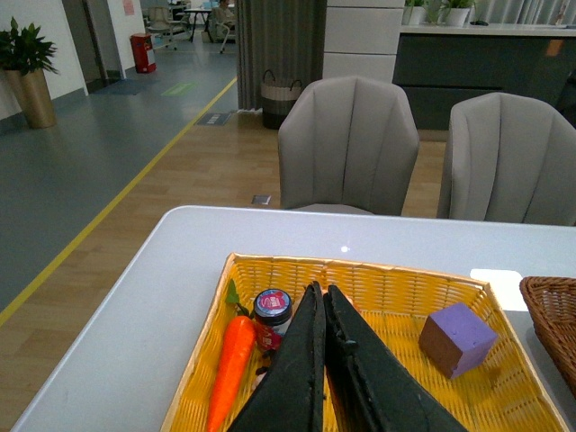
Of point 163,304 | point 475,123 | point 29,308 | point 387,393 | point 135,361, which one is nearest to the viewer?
point 387,393

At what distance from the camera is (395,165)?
3.362 ft

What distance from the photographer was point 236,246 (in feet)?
2.296

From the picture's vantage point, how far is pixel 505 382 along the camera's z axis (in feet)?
1.375

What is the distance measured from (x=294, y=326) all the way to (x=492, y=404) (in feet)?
1.499

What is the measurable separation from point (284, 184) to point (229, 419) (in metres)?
0.822

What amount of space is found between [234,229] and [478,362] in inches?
19.18

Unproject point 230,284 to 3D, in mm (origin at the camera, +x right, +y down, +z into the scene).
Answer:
(-79, 90, 505)

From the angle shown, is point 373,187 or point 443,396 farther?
point 373,187

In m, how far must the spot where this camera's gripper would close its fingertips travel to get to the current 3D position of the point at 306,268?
0.437

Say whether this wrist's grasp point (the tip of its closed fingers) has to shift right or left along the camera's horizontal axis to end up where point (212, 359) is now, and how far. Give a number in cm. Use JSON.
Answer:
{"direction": "left", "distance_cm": 9.8}

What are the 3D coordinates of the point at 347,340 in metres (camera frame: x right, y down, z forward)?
(0.013, 0.025, 0.075)

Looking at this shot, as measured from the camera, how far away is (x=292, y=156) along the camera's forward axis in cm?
109.1

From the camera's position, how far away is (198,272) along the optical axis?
633 millimetres

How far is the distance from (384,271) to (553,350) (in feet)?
0.728

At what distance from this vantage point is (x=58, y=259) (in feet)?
5.706

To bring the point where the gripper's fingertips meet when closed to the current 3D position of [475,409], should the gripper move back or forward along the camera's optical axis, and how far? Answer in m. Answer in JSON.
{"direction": "forward", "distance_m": 0.313}

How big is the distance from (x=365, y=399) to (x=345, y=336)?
0.016 m

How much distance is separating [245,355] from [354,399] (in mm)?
397

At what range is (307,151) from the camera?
109.8cm

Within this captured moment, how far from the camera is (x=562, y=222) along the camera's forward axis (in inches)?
40.56

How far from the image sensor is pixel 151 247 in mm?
692

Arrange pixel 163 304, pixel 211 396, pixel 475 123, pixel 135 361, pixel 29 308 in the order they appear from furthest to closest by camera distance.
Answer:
pixel 29 308 > pixel 475 123 > pixel 163 304 > pixel 135 361 > pixel 211 396

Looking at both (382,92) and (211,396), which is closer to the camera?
(211,396)

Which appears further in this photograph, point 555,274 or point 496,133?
point 496,133

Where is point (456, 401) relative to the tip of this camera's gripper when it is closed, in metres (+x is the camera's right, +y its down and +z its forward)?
(0.192, 0.193, 0.319)

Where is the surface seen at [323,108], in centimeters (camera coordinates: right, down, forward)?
(10.6, -32.9, 105.0)
